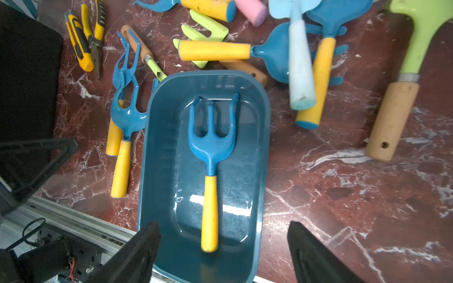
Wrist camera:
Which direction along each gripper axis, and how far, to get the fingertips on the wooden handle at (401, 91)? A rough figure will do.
Right: 0.19 m, up: 0.05 m, forward: 0.11 m.
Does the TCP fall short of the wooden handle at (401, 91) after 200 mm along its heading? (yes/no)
No.
